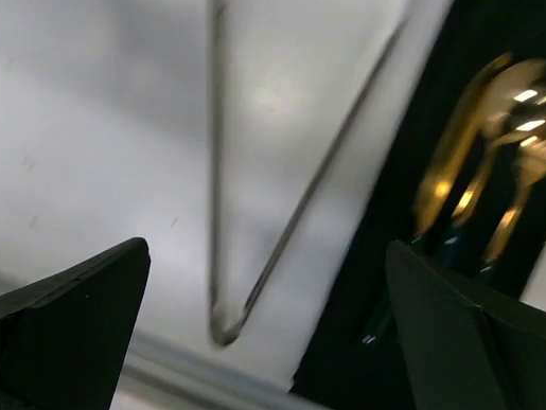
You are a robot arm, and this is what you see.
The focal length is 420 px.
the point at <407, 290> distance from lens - 0.124 m.
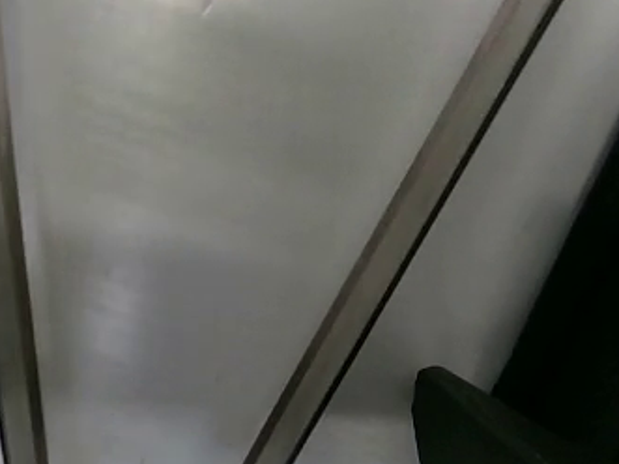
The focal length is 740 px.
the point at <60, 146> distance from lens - 0.135 m.
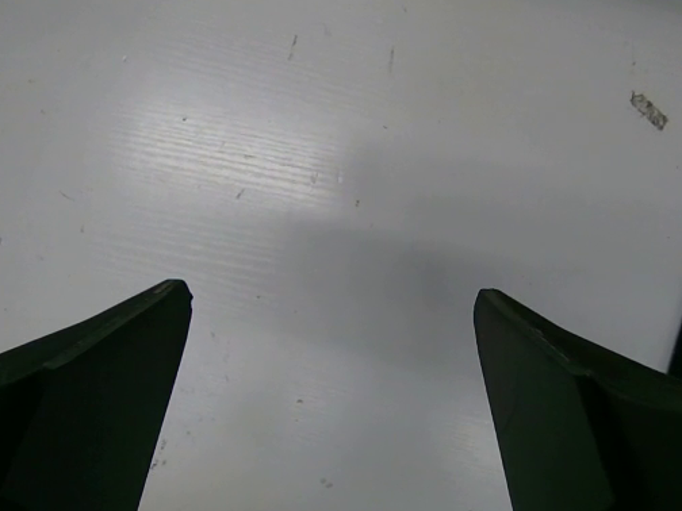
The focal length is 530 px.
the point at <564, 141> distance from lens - 0.346 m.
